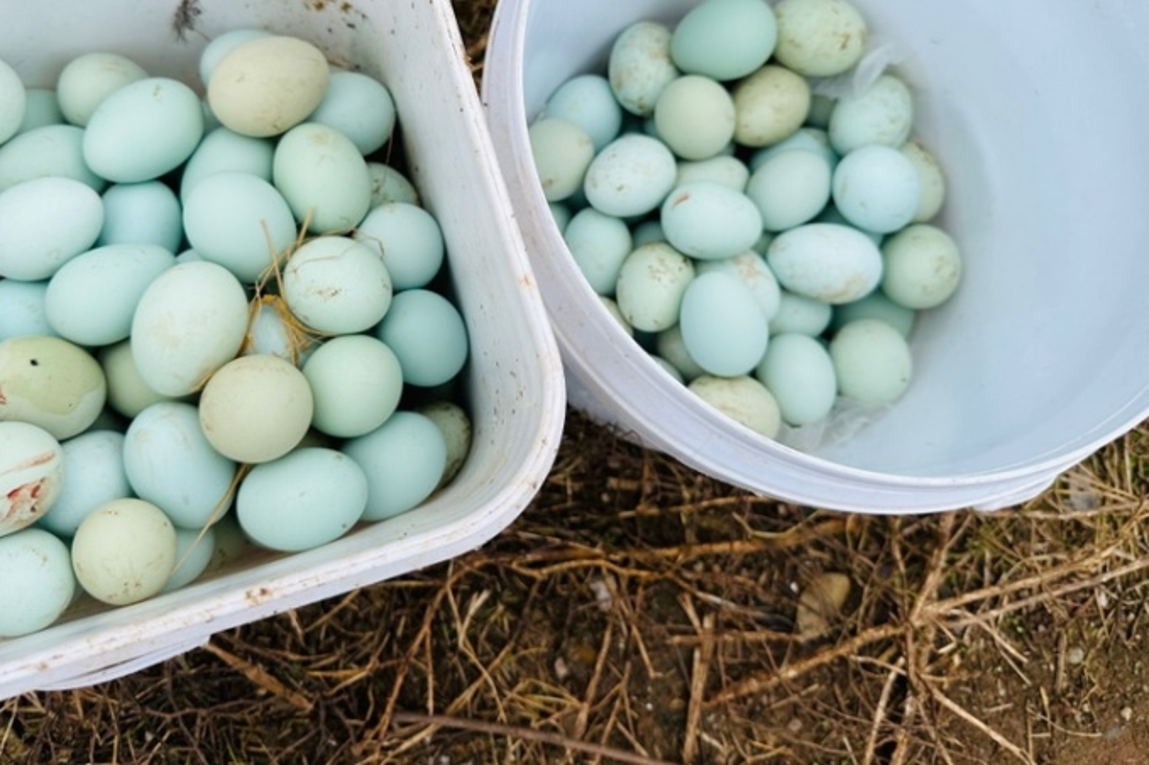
Q1. Compared to 9 cm, is the pale blue egg @ (188, 327) wider?
A. Yes
B. No
A1. B.

Q2. i need the depth for the pale blue egg @ (188, 327)
A. 97.2 cm
B. 57.9 cm
A2. B.

